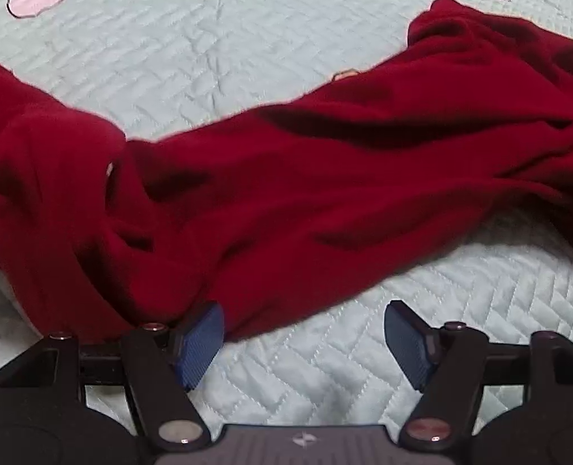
Checking: how far is point (45,253) from my camera right now? -> ~13.9cm
Say the depth of point (434,177). -> ~24.1cm
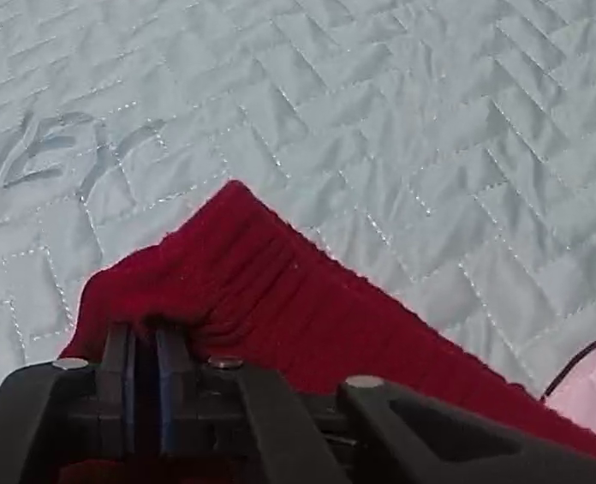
Checking: how far is point (237,283) from my camera right now? -> ~15.2cm
Say the depth of point (518,362). -> ~15.7cm
